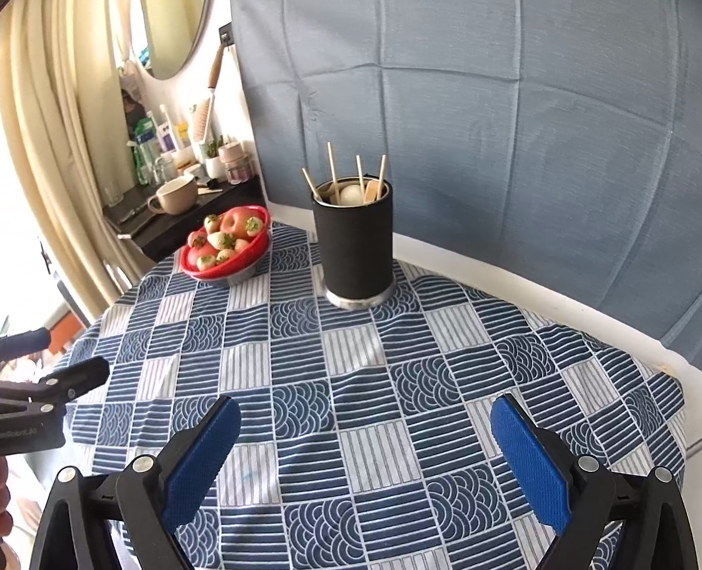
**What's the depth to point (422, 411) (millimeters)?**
327 millimeters

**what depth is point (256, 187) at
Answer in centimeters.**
76.7 centimeters

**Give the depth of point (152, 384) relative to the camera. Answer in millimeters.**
379 millimeters

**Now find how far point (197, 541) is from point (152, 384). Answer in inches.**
9.5 inches

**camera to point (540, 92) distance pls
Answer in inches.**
11.2 inches

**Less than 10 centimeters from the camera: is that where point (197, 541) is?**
No

